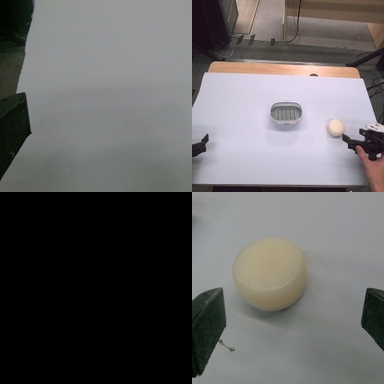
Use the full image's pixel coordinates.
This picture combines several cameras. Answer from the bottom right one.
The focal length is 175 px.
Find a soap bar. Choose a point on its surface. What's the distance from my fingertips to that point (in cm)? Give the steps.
Where the fingertips would meet: at (293, 298), depth ~ 11.2 cm
Soap bar: at (269, 274), depth ~ 14.1 cm
Forward = object depth - fingertip depth = 14.1 - 11.2 = 2.9 cm
Right of the fingertips ~ -1.7 cm
Down from the fingertips ~ -1.8 cm
Distance = sqrt(forward**2 + right**2 + down**2) = sqrt(2.9**2 + (-1.7)**2 + (-1.8)**2) = 3.8 cm
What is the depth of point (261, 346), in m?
0.148
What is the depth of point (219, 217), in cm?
25.0
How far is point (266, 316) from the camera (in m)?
0.162
